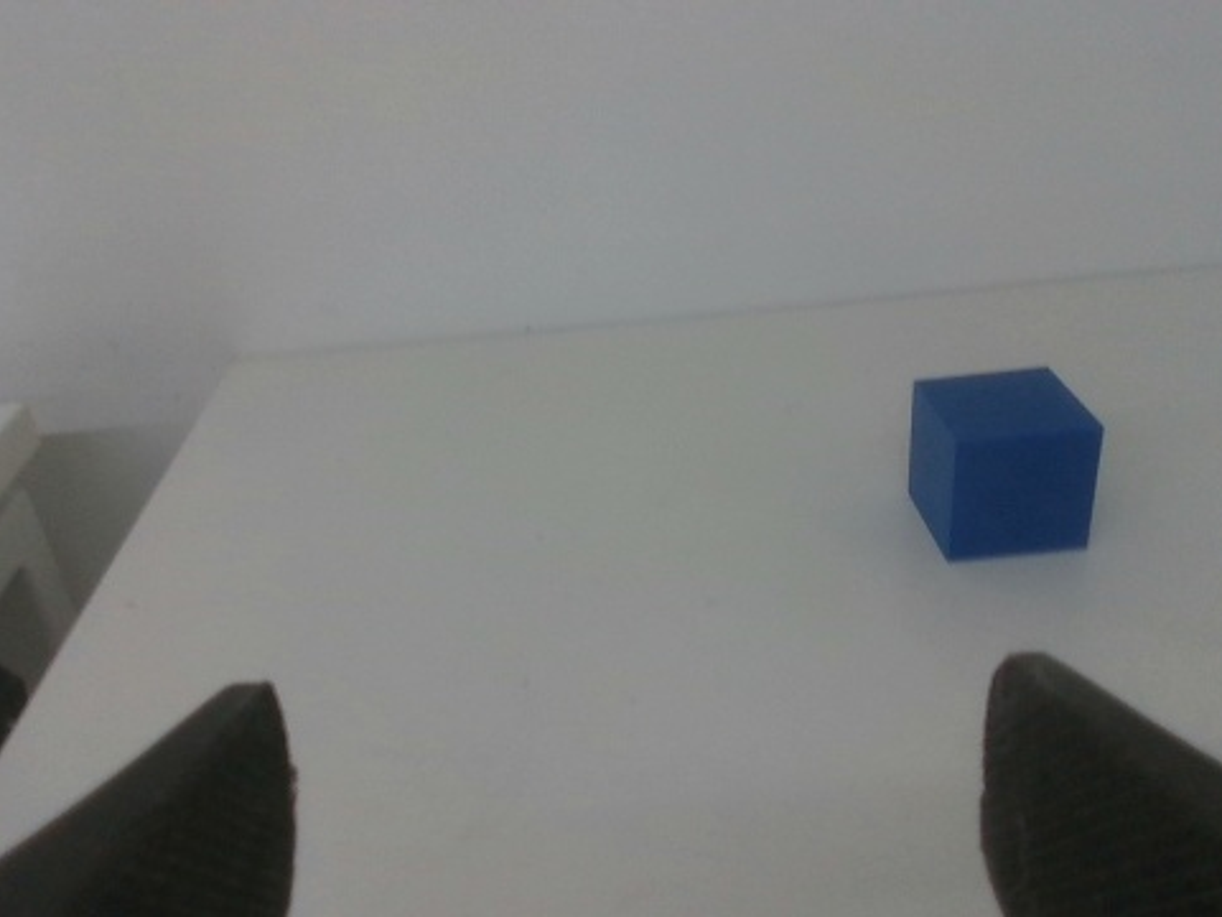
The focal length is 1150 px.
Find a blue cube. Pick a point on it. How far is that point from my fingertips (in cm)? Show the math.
Where the fingertips would meet: at (657, 742), depth ~ 11.9 cm
Blue cube: at (1006, 459), depth ~ 38.2 cm
Forward = object depth - fingertip depth = 38.2 - 11.9 = 26.3 cm
Right of the fingertips ~ 12.4 cm
Down from the fingertips ~ -3.0 cm
Total distance = sqrt(forward**2 + right**2 + down**2) = sqrt(26.3**2 + 12.4**2 + (-3.0)**2) = 29.2 cm
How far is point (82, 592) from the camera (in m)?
0.707
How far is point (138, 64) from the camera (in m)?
0.562
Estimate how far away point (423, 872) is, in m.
0.309
